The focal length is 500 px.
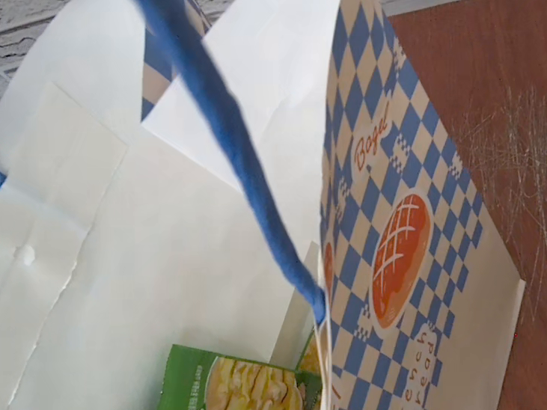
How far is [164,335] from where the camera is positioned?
0.240 metres

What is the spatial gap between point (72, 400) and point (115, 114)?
0.366 feet

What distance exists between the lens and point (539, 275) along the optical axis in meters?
0.335

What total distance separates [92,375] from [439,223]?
15.7cm

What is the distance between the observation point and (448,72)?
445 millimetres

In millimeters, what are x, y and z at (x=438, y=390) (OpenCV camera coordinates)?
(67, 71, 193)

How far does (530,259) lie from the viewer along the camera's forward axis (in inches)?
13.47

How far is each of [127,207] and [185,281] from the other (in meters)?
0.046

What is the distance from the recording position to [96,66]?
0.192 metres

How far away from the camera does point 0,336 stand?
0.637ft

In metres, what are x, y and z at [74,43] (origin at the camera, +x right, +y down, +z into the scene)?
(-0.067, -0.050, 0.189)

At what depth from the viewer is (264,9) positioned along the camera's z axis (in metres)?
0.166

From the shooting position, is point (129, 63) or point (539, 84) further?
point (539, 84)

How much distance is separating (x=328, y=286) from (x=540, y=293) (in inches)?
11.04

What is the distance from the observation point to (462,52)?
1.470ft

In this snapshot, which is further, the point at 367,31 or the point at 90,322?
the point at 90,322

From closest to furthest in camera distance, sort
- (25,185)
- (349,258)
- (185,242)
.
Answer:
(349,258) < (25,185) < (185,242)

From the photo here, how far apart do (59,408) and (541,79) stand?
1.322ft

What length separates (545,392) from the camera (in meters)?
0.301

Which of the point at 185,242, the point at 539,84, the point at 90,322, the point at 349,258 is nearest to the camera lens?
the point at 349,258

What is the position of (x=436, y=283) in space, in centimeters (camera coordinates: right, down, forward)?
(6.2, 2.8, 18.3)

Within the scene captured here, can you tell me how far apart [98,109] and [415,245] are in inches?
4.87

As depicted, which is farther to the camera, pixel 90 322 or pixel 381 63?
pixel 90 322
